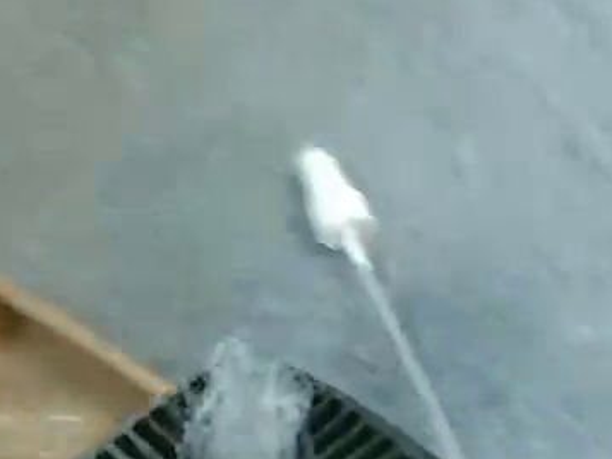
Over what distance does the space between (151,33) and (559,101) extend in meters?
0.203

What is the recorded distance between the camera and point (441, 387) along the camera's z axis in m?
0.315

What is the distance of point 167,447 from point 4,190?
0.300 m

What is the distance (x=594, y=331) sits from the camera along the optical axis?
316 millimetres

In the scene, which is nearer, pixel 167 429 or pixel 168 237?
pixel 167 429

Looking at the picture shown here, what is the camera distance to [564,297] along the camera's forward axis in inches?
12.71

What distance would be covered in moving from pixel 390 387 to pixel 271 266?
75 mm

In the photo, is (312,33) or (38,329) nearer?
(38,329)

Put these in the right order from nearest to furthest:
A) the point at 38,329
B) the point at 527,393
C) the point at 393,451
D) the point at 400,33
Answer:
the point at 393,451, the point at 527,393, the point at 38,329, the point at 400,33

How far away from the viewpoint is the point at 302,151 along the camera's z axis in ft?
1.197

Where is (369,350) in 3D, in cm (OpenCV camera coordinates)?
(2.7, 5.1, 32.5)

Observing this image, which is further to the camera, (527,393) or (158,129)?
(158,129)

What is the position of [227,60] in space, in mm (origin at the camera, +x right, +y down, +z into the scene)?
(-40, -84, 391)

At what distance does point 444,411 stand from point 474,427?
0.012 metres

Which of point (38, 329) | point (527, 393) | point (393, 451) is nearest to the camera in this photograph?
point (393, 451)

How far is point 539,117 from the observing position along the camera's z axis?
0.354 metres

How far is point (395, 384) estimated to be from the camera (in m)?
0.318

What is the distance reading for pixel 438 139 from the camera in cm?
35.7

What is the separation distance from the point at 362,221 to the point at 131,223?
109mm

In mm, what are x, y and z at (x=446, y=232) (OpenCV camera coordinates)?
(61, 1, 340)

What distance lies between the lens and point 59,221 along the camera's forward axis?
1.210 feet

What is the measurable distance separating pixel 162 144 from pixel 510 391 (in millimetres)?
197

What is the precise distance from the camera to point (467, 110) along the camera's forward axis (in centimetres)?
36.1
